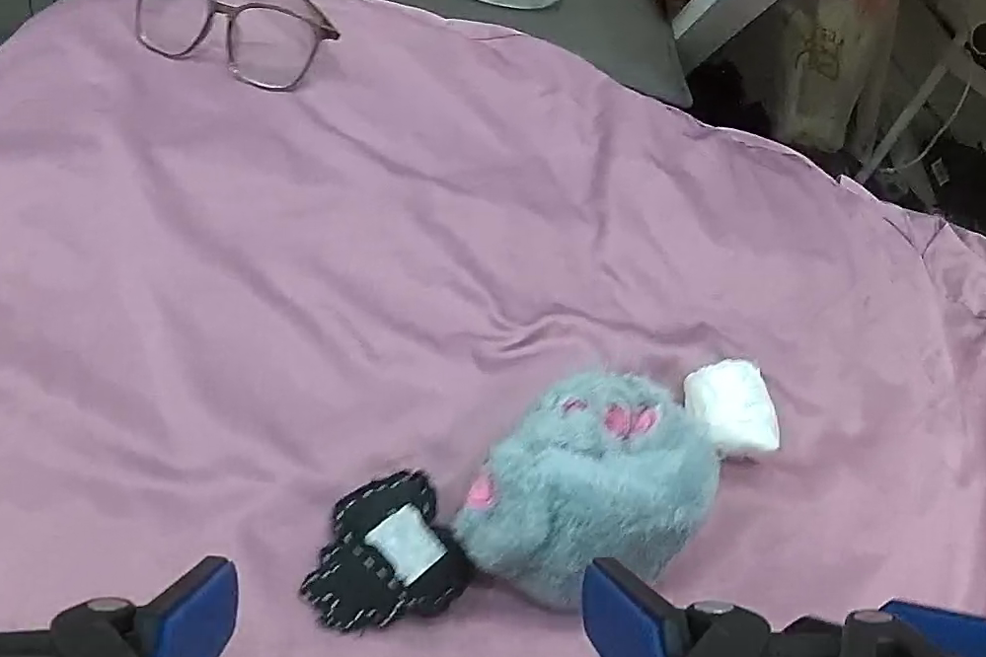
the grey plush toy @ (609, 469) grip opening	7.4 cm
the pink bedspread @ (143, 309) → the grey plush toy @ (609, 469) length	21.0 cm
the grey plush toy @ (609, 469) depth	24.5 cm
